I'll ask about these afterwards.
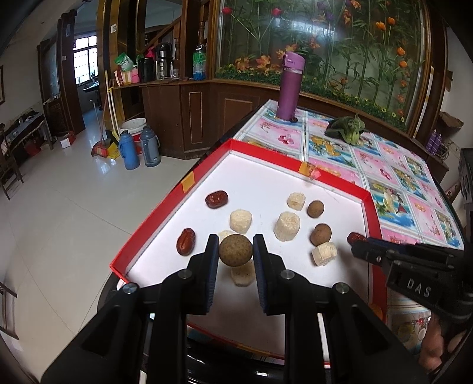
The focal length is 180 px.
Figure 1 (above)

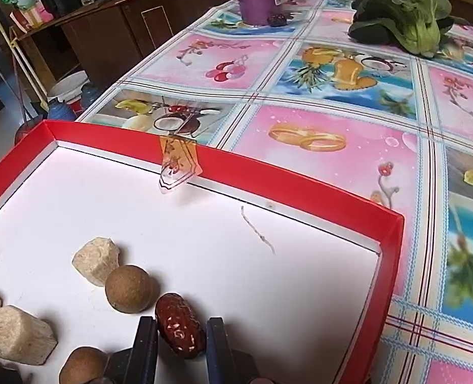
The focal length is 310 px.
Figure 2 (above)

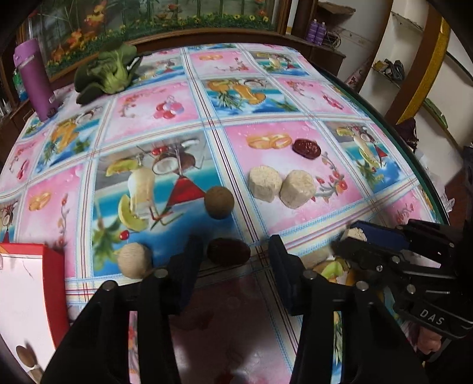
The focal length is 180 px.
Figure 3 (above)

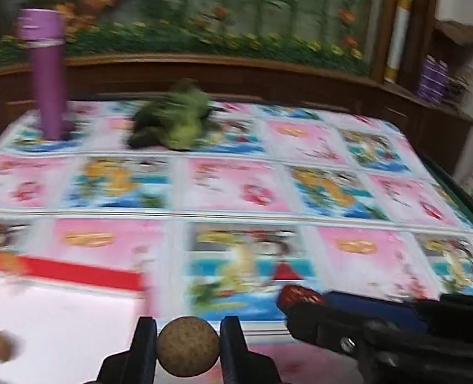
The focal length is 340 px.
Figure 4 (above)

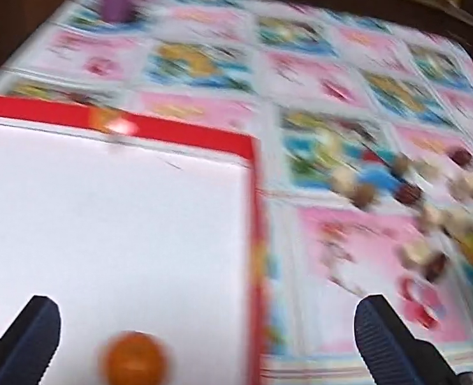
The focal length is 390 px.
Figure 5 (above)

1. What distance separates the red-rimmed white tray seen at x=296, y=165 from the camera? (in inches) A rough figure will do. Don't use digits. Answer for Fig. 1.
Eleven inches.
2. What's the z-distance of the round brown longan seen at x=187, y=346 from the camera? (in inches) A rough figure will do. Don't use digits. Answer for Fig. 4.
Four inches.
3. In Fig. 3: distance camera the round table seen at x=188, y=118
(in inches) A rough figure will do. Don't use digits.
Eight inches.
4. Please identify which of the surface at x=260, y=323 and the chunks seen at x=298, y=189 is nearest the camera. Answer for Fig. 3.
The surface at x=260, y=323.
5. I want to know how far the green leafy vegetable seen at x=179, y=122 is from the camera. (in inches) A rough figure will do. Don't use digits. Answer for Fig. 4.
Eighteen inches.
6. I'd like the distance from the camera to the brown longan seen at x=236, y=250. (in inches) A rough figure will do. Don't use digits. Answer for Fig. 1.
Four inches.
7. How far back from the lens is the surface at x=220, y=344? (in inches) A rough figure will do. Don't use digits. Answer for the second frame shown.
Four inches.
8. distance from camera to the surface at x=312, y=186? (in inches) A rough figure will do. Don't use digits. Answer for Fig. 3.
Five inches.
